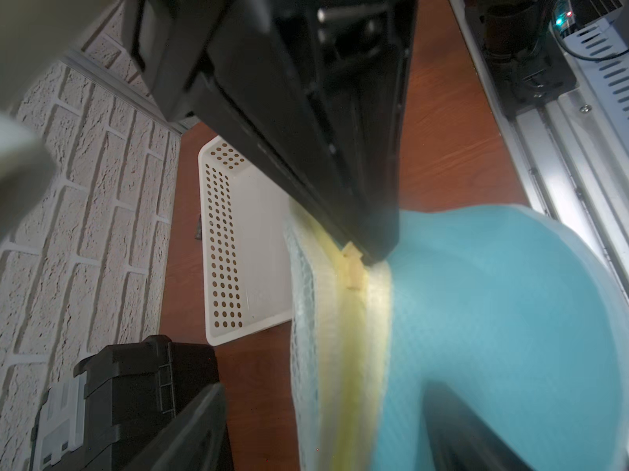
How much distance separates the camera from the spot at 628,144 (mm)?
262 mm
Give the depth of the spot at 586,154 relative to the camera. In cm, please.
27.9 cm
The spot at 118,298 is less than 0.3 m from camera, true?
no
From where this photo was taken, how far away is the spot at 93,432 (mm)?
317 mm
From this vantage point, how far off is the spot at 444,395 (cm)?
7.9 cm
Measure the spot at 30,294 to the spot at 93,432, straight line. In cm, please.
31.8 cm
